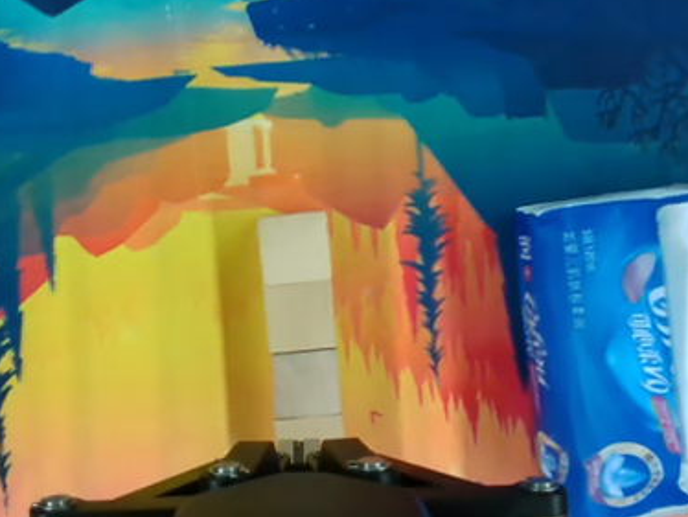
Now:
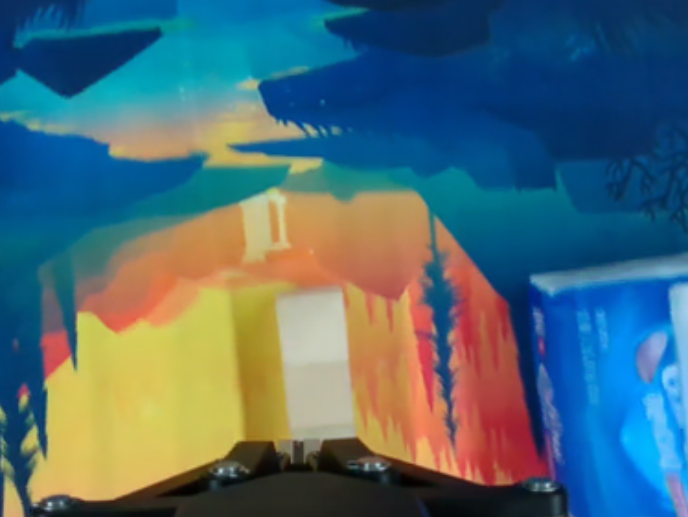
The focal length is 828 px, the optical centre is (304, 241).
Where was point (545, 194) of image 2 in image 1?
[535, 122]
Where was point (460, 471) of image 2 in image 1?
[445, 405]
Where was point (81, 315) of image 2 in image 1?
[60, 238]
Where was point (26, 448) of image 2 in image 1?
[0, 371]
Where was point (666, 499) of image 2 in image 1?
[652, 419]
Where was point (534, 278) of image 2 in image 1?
[521, 208]
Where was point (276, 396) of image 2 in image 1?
[259, 324]
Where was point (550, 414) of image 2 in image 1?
[535, 343]
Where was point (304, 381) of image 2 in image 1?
[286, 302]
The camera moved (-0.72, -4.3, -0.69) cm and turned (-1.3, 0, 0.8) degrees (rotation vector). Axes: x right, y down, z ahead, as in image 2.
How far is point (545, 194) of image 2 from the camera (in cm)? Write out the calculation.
Same point in image 1: (535, 122)
Lens distortion: small
Without the rotation = (535, 122) rotated by (1.3, 0, -0.8) degrees = (534, 100)
Parallax in y = 100 - 194 = -94 px
Pixels from centre = 100 - 241 = -141 px
Depth = (focal length * move down - pixels from centre * move ahead) / parallax = (828 * (-4.3) - (-141) * (-0.69)) / (-94) = (-3560.4 - 97.29) / (-94) = -3657.69 / (-94) = 38.9 cm
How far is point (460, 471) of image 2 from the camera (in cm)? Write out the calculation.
Same point in image 1: (445, 405)
Lens distortion: small
Without the rotation = (445, 405) rotated by (1.3, 0, -0.8) degrees = (447, 384)
Parallax in y = 384 - 471 = -87 px
Pixels from centre = 384 - 241 = 143 px
Depth = (focal length * move down - pixels from centre * move ahead) / parallax = (828 * (-4.3) - 143 * (-0.69)) / (-87) = (-3560.4 - (-98.67)) / (-87) = -3461.73 / (-87) = 39.8 cm
